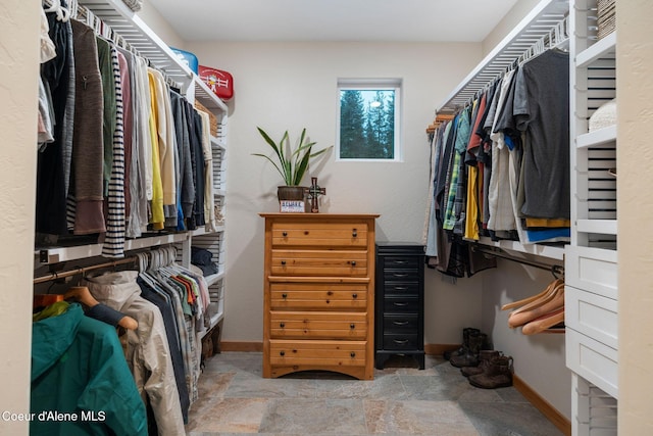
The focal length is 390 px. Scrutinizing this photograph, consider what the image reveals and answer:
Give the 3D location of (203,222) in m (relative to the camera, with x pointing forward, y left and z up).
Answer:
(2.46, 0.77, -0.03)

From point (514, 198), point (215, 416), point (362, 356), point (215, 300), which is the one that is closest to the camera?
point (514, 198)

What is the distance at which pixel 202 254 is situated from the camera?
3.13m

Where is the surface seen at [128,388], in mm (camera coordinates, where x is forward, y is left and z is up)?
(1420, 714, -613)

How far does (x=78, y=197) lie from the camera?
1366 mm

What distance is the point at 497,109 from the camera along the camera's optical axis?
1847mm

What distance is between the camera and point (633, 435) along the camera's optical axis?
67cm

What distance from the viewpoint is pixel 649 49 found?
638 mm

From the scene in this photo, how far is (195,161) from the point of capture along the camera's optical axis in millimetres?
2326

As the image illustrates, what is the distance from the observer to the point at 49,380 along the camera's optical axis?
1397mm

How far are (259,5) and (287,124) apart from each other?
0.95 m

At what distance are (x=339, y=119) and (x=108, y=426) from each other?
2.90 m

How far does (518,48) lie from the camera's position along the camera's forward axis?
2215mm

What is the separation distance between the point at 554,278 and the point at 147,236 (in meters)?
2.31

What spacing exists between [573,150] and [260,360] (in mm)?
2682

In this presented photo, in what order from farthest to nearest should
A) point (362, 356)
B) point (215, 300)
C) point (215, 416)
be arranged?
1. point (215, 300)
2. point (362, 356)
3. point (215, 416)

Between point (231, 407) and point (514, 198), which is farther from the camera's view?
point (231, 407)

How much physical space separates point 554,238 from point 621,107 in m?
1.23

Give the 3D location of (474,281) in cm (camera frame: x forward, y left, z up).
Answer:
(346, -130, -55)

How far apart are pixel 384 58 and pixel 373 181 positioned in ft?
3.57

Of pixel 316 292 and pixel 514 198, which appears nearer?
pixel 514 198

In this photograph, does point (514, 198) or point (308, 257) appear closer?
point (514, 198)

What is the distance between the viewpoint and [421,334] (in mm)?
2982
